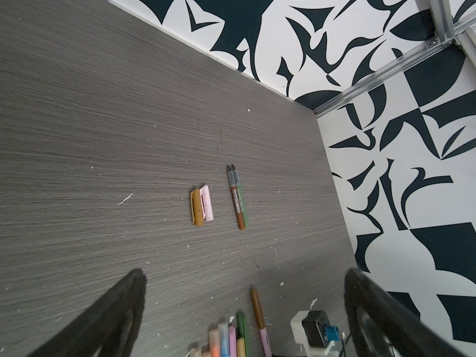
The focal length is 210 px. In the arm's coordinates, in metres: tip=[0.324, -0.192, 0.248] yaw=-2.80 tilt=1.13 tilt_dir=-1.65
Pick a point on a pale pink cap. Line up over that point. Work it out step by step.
Pale pink cap: at (207, 204)
Where the gripper would land: (115, 286)
Offset right in the picture ~ 0.110 m
Offset up in the picture ~ 0.116 m
Picture right, in the arm's axes = (cos(yaw), sin(yaw)) = (cos(-2.80), sin(-2.80)) = (-0.942, -0.335)
Picture up, in the arm's axes = (-sin(yaw), cos(yaw)) = (0.335, -0.942)
Move = offset right * picture right + offset up * picture up = 0.110 * (-0.942, -0.335) + 0.116 * (0.335, -0.942) = (-0.065, -0.146) m
Goal = tip + move = (0.324, -0.192) + (-0.065, -0.146) = (0.259, -0.338) m
Distance to move = sqrt((-0.065)**2 + (-0.146)**2) = 0.160 m
Lined up to begin with (within 0.02 m)? 0.160 >= 0.02, so no
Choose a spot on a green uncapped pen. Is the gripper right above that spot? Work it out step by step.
Green uncapped pen: at (245, 208)
Where the gripper would land: (115, 286)
Offset right in the picture ~ 0.208 m
Offset up in the picture ~ 0.132 m
Picture right, in the arm's axes = (cos(yaw), sin(yaw)) = (cos(-2.80), sin(-2.80)) = (-0.942, -0.335)
Picture up, in the arm's axes = (-sin(yaw), cos(yaw)) = (0.335, -0.942)
Move = offset right * picture right + offset up * picture up = 0.208 * (-0.942, -0.335) + 0.132 * (0.335, -0.942) = (-0.152, -0.194) m
Goal = tip + move = (0.324, -0.192) + (-0.152, -0.194) = (0.172, -0.386) m
Distance to move = sqrt((-0.152)**2 + (-0.194)**2) = 0.246 m
Lined up (within 0.02 m)? 0.246 >= 0.02, so no
